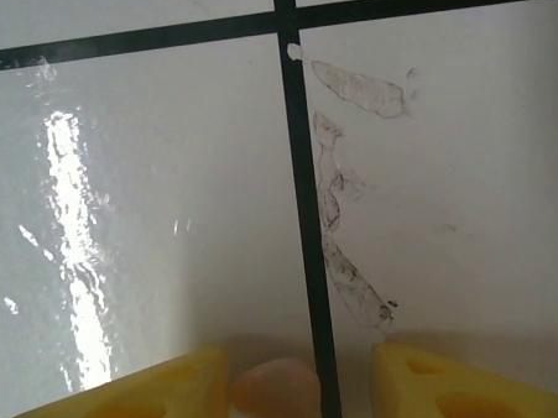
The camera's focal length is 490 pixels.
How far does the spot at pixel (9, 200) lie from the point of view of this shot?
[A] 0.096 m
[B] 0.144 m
[A] 0.096 m
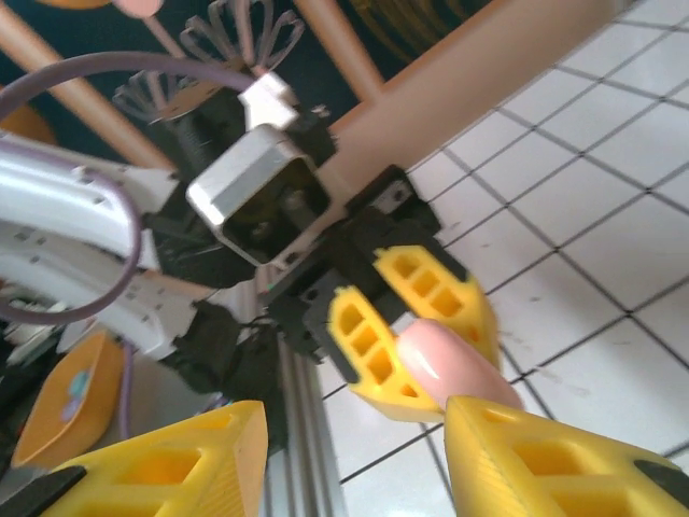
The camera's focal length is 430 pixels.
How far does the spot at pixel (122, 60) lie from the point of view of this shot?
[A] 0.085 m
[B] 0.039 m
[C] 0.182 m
[C] 0.182 m
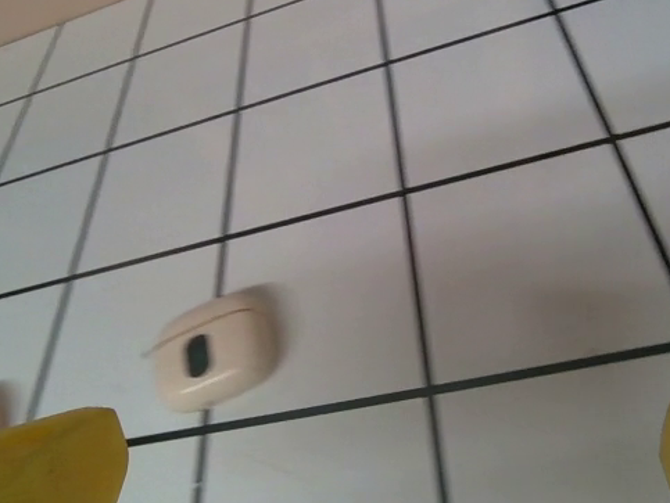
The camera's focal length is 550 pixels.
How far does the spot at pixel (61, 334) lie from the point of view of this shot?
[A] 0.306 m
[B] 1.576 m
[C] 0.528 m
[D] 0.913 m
[A] 0.306 m
